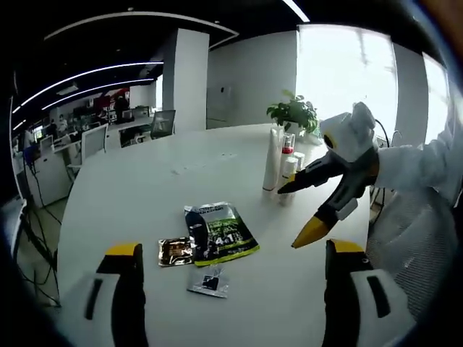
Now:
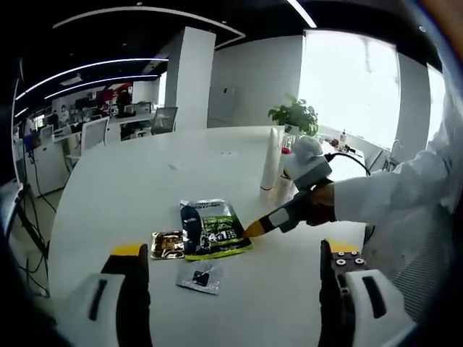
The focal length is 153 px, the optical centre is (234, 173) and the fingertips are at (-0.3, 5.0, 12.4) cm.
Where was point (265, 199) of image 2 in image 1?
[268, 199]
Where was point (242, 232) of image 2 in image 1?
[248, 234]
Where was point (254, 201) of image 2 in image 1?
[257, 202]
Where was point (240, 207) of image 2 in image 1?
[244, 209]
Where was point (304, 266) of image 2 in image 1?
[309, 266]
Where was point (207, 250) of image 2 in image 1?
[216, 255]
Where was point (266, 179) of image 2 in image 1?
[268, 180]
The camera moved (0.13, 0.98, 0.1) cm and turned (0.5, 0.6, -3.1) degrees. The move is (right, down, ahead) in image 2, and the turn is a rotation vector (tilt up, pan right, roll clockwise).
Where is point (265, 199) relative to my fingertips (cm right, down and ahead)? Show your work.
Match in image 1: (268, 199)
Lens distortion: small
Without the rotation = (268, 199) rotated by (-0.5, -0.6, 3.1) degrees = (265, 202)
Shift in y = 202 − 199 = 3 px, too small to triangulate
Depth by eye ≈ 37.5 cm
Right of the camera ≈ 7.8 cm
Down from the camera ≈ 6.4 cm
From the fingertips = (right, down, depth) − fingertips = (7.8, 6.4, 37.5) − (-0.3, 5.0, 12.4) = (8.1, 1.4, 25.1) cm
Between the fingers? no
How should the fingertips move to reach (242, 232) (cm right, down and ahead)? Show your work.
Match in image 1: (248, 234)
Lens distortion: small
Without the rotation = (248, 234) rotated by (-0.5, -0.6, 3.1) degrees = (243, 236)
Shift in y = 236 − 232 = 4 px, too small to triangulate
Depth by eye ≈ 27.8 cm
Right of the camera ≈ 1.5 cm
Down from the camera ≈ 11.3 cm
From the fingertips = (right, down, depth) − fingertips = (1.5, 11.3, 27.8) − (-0.3, 5.0, 12.4) = (1.8, 6.3, 15.4) cm
Between the fingers? no
